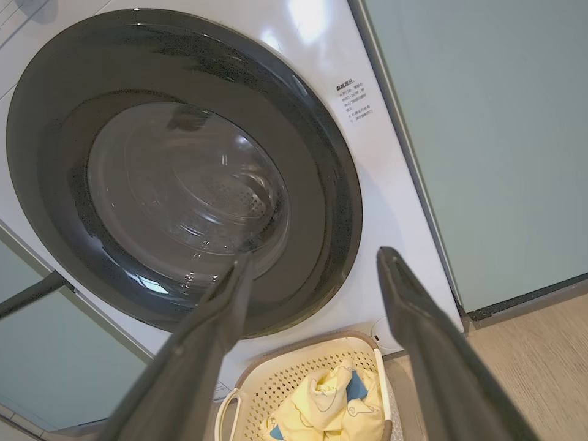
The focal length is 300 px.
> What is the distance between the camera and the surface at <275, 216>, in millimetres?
440 millimetres
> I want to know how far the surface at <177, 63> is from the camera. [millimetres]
322 millimetres
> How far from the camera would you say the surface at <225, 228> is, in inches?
18.5 inches
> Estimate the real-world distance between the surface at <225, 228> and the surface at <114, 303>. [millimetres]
229 millimetres
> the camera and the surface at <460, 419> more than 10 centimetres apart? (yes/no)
no
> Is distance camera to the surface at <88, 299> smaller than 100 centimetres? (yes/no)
yes
